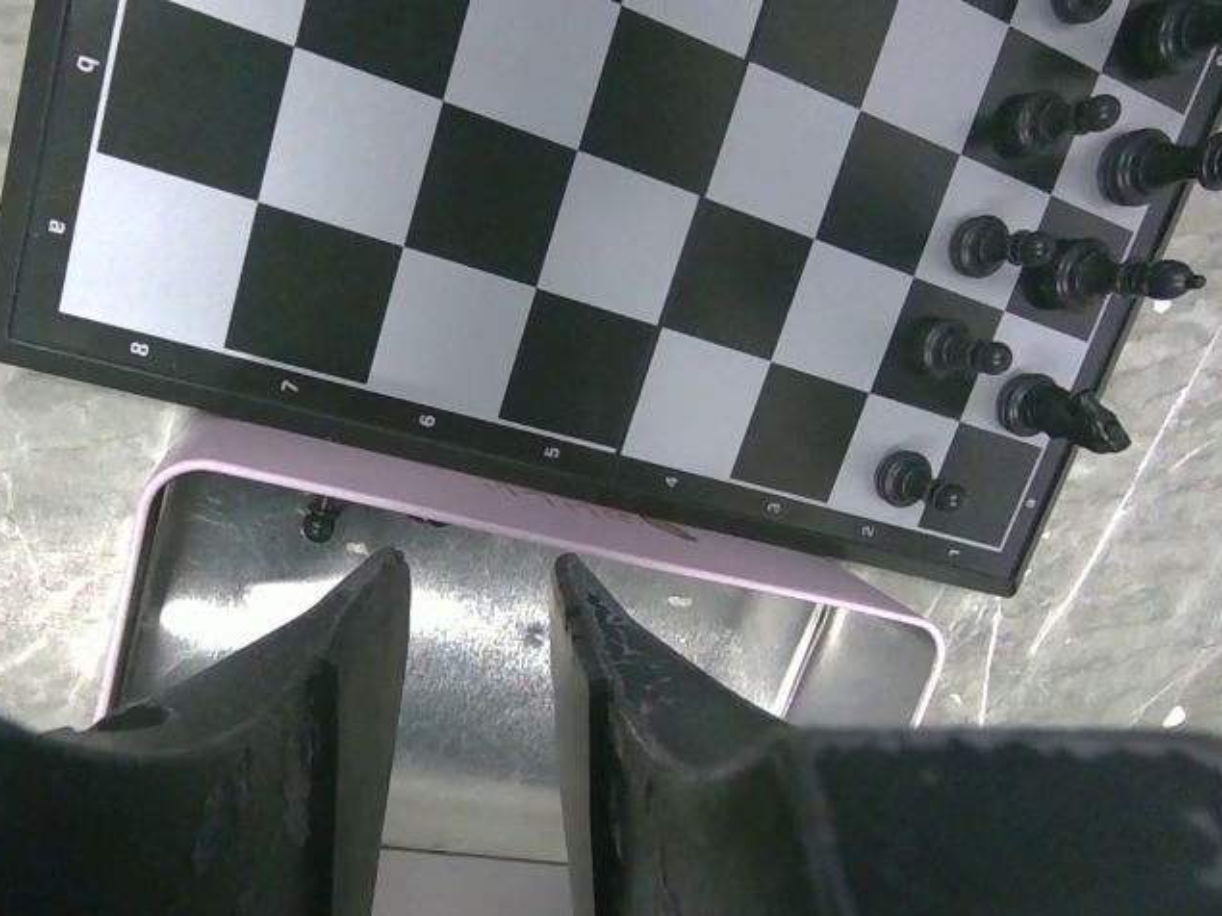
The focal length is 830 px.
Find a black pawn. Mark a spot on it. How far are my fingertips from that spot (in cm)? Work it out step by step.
Where the fingertips would meet: at (477, 565), depth ≈ 14.9 cm
Black pawn: at (907, 485), depth ≈ 22.2 cm
Ahead = object depth - fingertip depth = 22.2 - 14.9 = 7.3 cm
Right of the fingertips ≈ 11.2 cm
Down from the fingertips ≈ -1.2 cm
Straight-line distance = sqrt(ahead^2 + right^2 + down^2) = sqrt(7.3^2 + 11.2^2 + (-1.2)^2) = 13.4 cm
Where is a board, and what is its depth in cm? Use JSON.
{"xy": [516, 241], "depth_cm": 18.7}
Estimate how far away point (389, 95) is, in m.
0.173
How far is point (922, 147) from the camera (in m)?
0.205
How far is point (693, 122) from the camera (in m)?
0.190
